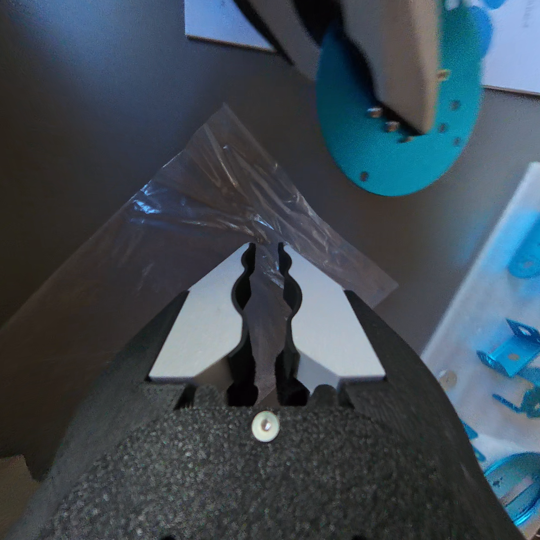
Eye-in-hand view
<question>What depth does the camera see the table located at 87,117 at?
Options: 25 cm | 14 cm</question>
<answer>14 cm</answer>
<question>What depth does the camera see the white printed sheet located at 222,26 at?
Options: 5 cm | 8 cm | 14 cm</question>
<answer>14 cm</answer>
<question>What depth does the camera see the point at 534,268 at?
Options: 4 cm | 19 cm | 9 cm | 41 cm</question>
<answer>19 cm</answer>
<question>What depth does the camera see the point at 403,108 at?
Options: 18 cm | 36 cm | 9 cm</question>
<answer>9 cm</answer>
